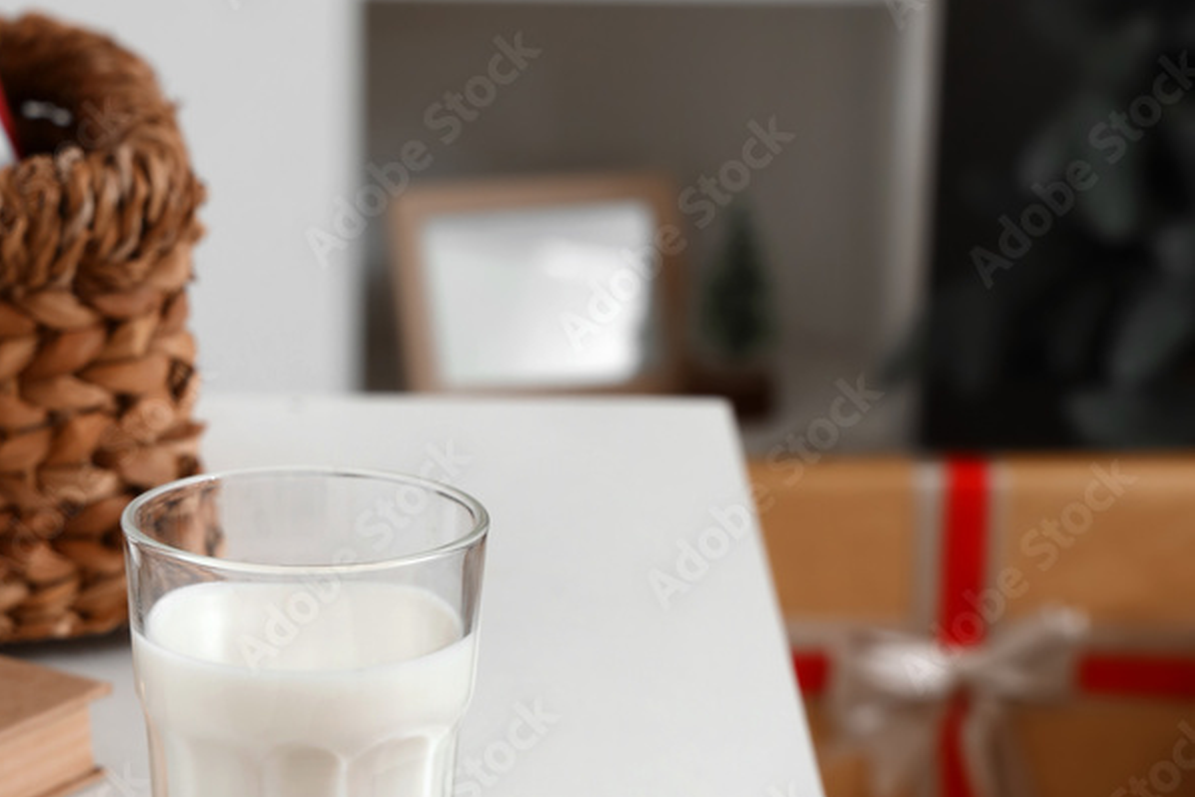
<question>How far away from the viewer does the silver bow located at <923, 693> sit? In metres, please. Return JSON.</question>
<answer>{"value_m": 1.51}</answer>
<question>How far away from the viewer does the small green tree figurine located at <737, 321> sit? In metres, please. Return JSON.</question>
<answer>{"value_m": 1.88}</answer>
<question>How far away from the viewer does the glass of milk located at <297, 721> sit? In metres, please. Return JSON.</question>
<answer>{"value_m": 0.78}</answer>
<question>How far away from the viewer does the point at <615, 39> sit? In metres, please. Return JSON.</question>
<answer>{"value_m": 1.97}</answer>
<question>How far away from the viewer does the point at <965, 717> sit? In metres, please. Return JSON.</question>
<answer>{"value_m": 1.52}</answer>
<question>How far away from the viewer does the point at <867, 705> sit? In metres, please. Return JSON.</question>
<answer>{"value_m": 1.52}</answer>
